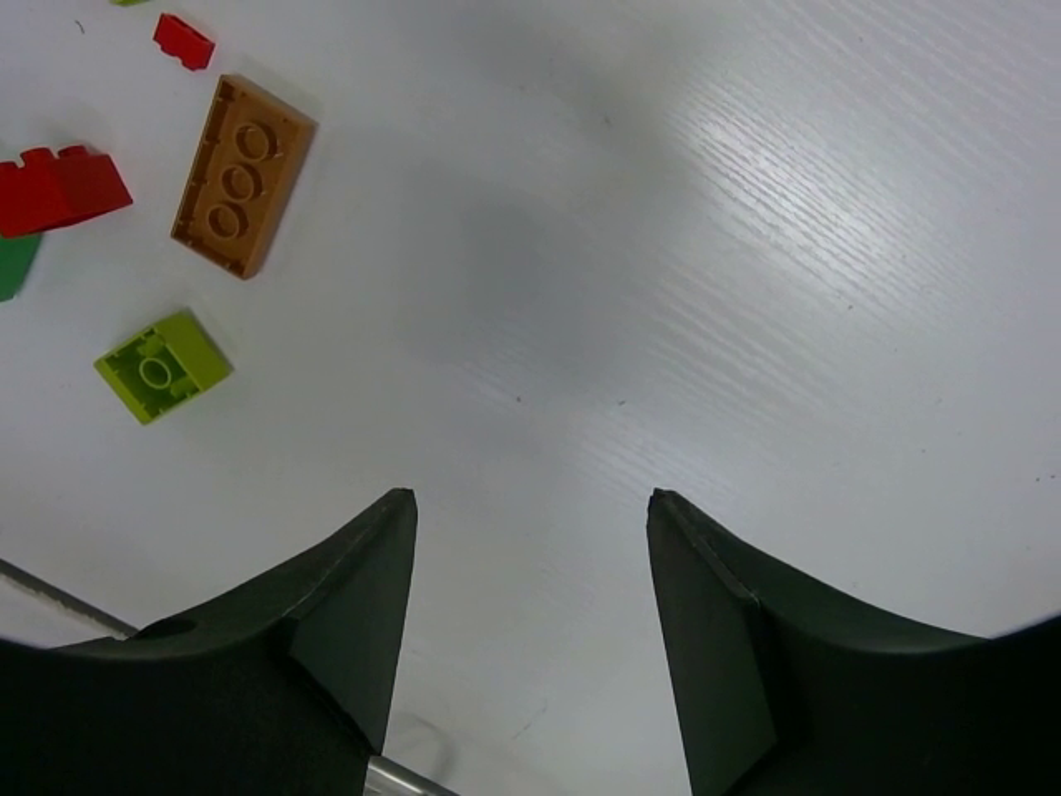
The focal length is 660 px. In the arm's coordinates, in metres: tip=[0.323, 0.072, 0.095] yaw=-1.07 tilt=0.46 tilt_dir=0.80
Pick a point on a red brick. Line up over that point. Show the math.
Red brick: at (62, 188)
Going straight down, the gripper lands at: (575, 343)
Offset right in the picture ≈ -0.176 m
Offset up in the picture ≈ 0.060 m
Picture right, in the arm's axes = (cos(yaw), sin(yaw)) = (cos(-1.07), sin(-1.07)) = (0.480, -0.877)
Picture up, in the arm's axes = (-sin(yaw), cos(yaw)) = (0.877, 0.480)
Move = offset right × picture right + offset up × picture up = -0.176 × (0.480, -0.877) + 0.060 × (0.877, 0.480) = (-0.032, 0.183) m
Target = tip + move = (0.323, 0.072) + (-0.032, 0.183) = (0.291, 0.255) m
Distance to move = √((-0.032)² + 0.183²) = 0.186 m
Lined up before the move (within 0.02 m)? 0.186 ≥ 0.02, so no
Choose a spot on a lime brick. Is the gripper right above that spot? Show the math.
Lime brick: at (161, 368)
Going straight down, the gripper lands at: (575, 343)
Offset right in the picture ≈ -0.167 m
Offset up in the picture ≈ -0.012 m
Picture right, in the arm's axes = (cos(yaw), sin(yaw)) = (cos(-1.07), sin(-1.07)) = (0.480, -0.877)
Picture up, in the arm's axes = (-sin(yaw), cos(yaw)) = (0.877, 0.480)
Move = offset right × picture right + offset up × picture up = -0.167 × (0.480, -0.877) + (-0.012) × (0.877, 0.480) = (-0.091, 0.141) m
Target = tip + move = (0.323, 0.072) + (-0.091, 0.141) = (0.232, 0.213) m
Distance to move = √((-0.091)² + 0.141²) = 0.168 m
Lined up (within 0.02 m)? 0.168 ≥ 0.02, so no
